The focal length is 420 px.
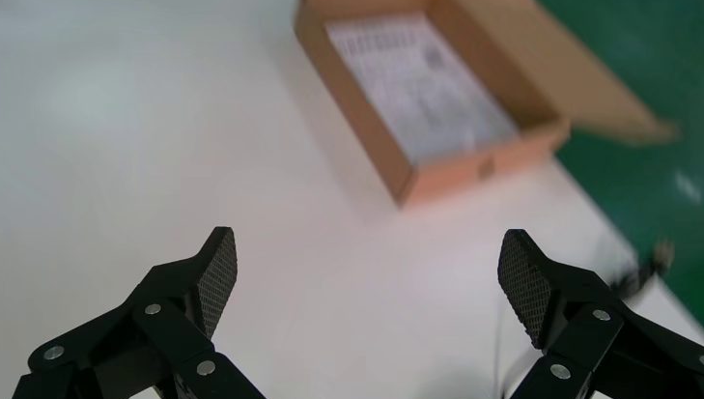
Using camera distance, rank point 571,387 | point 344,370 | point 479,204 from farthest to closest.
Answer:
point 479,204 > point 344,370 > point 571,387

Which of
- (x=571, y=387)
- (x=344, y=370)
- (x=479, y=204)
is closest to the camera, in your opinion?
(x=571, y=387)

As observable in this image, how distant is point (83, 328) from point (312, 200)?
273 mm

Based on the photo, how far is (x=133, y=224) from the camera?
1.012 ft

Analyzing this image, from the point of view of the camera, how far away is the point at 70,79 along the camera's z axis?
37.0cm

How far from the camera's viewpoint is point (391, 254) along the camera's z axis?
35.3 cm

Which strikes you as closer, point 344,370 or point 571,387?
point 571,387

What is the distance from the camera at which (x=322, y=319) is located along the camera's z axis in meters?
0.308

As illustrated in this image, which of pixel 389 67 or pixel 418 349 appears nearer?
pixel 418 349

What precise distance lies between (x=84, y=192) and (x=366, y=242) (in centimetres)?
22.1

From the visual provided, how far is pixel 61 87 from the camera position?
362mm

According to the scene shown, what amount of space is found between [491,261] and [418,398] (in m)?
0.141

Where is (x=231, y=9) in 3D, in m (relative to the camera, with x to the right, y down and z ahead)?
(-0.139, -0.218, 0.488)

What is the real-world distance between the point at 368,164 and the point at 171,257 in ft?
0.629

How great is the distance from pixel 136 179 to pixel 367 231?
0.191 m

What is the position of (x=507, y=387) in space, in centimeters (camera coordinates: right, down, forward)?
(11.9, 14.4, 31.7)

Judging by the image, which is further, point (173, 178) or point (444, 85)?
point (444, 85)

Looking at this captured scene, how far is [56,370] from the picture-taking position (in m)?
0.079

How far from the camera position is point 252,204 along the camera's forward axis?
0.345 metres

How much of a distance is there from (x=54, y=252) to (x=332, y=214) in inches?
8.03

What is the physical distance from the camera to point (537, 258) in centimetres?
12.9

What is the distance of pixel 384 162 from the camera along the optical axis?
0.382 m

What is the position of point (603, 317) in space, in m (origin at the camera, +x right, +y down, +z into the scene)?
(0.058, 0.027, 0.097)
